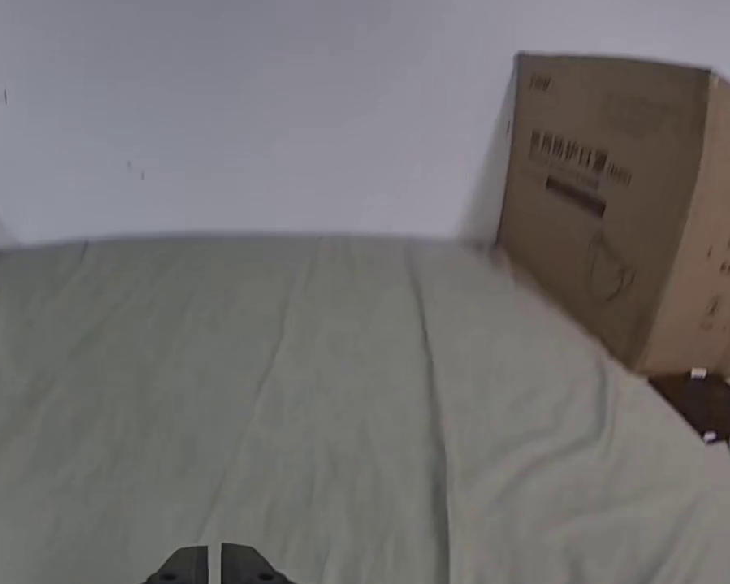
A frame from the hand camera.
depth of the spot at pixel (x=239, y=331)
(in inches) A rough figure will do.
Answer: Roughly 26 in from the viewpoint.
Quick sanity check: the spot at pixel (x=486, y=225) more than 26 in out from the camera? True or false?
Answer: True.
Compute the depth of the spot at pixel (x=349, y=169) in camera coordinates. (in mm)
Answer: Estimated at 1092 mm.
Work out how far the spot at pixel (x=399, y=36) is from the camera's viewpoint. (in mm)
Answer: That's 989 mm.
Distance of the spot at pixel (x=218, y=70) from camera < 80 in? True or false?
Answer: True.
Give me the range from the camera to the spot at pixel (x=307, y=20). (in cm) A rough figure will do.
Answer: Close to 93 cm.
